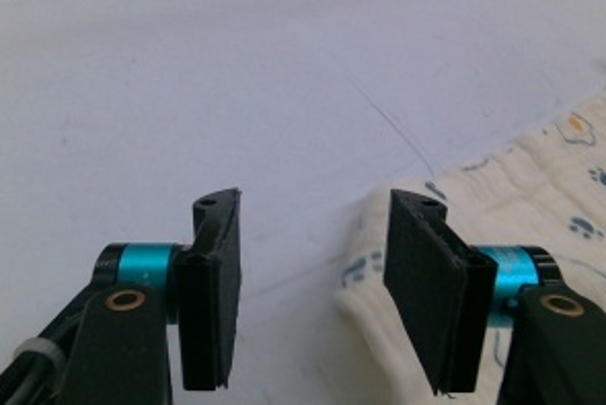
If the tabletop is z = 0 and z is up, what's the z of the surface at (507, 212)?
0.0 cm.
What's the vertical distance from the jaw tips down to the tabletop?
5.3 cm.
